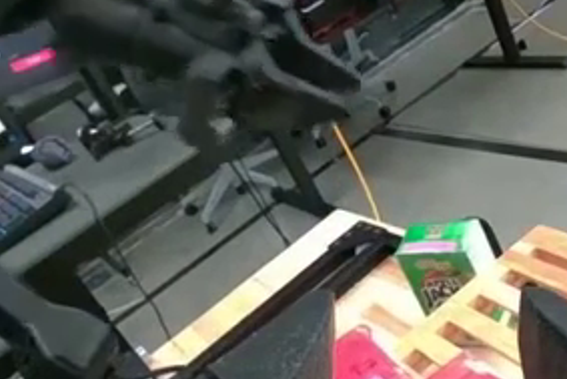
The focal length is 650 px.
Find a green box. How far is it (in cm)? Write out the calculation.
Location: (443, 253)
Edges: (406, 276), (486, 236)
Size in pixels = sqrt((486 - 406)^2 + (276 - 236)^2) = 89 px
True size: about 8.2 cm
Distance from the camera = focal length * true size / size in pixels = 650 * 8.2 / 89 = 59.9 cm
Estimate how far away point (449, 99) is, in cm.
349.4
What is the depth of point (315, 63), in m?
0.484
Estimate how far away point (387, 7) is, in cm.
267.7
